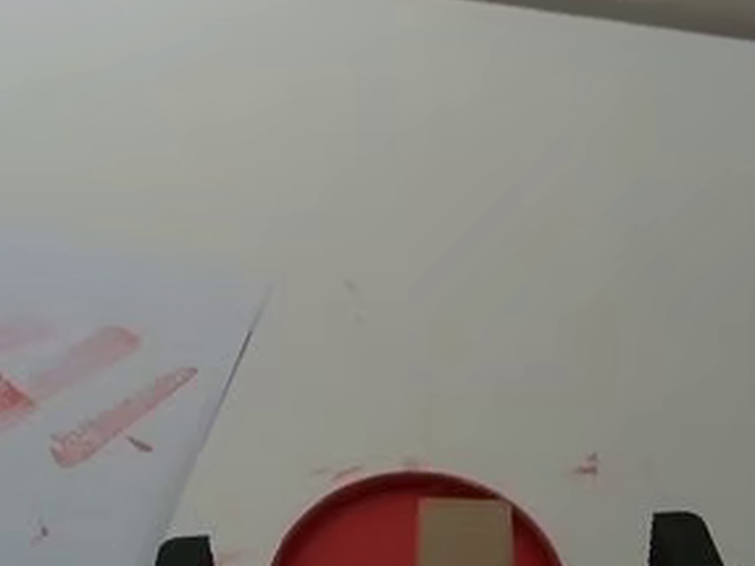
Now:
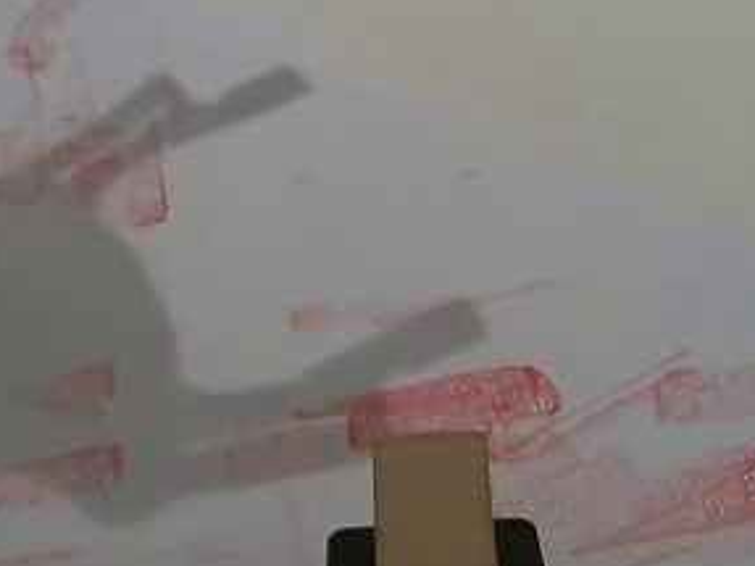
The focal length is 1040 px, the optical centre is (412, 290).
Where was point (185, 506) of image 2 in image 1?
out of view
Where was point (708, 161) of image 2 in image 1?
out of view
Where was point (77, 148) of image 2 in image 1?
out of view
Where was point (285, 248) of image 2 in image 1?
out of view
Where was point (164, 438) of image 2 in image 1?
out of view
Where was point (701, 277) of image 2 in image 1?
out of view
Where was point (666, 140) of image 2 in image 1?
out of view
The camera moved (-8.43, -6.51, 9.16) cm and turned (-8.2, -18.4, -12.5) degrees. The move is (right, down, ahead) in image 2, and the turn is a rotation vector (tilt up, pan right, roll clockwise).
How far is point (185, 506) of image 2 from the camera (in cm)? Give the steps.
Same point in image 1: out of view, so can't triangulate
Depth by eye ~ 21.4 cm
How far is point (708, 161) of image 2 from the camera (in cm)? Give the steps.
Same point in image 1: out of view, so can't triangulate
Depth by eye ~ 25.0 cm
